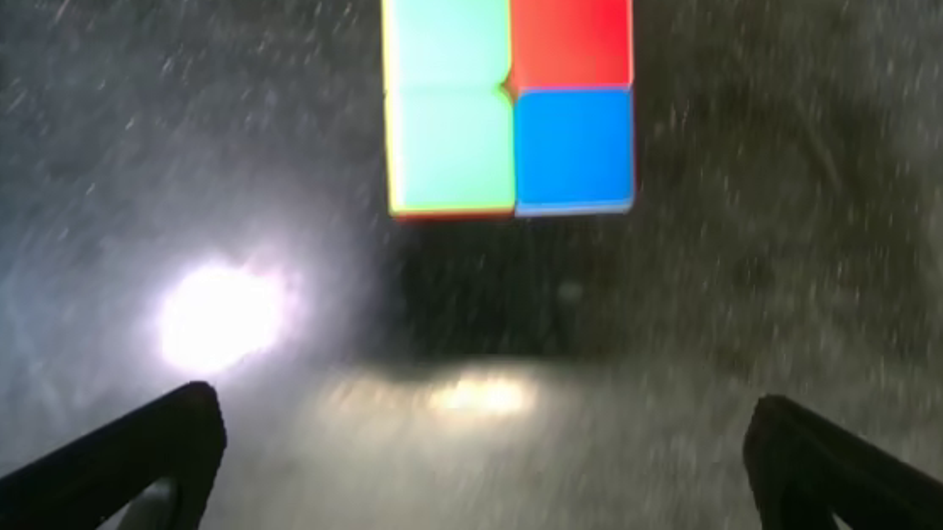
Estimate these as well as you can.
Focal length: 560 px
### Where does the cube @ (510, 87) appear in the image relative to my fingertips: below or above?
above

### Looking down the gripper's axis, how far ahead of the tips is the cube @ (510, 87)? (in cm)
3.7 cm

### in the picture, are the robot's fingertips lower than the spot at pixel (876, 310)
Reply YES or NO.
YES

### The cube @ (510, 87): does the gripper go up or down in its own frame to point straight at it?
up

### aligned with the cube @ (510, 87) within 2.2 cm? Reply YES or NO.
NO

